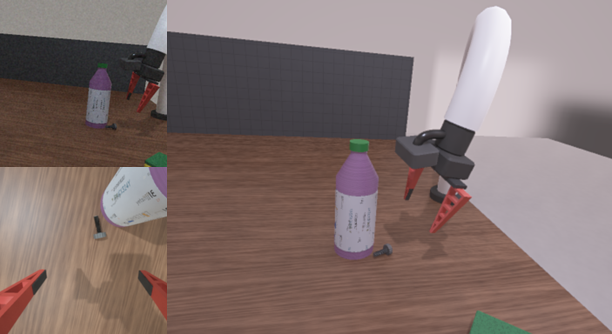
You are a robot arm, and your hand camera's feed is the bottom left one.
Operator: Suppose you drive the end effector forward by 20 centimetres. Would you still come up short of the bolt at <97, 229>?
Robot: no
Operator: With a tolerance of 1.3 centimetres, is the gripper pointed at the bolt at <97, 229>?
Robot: no
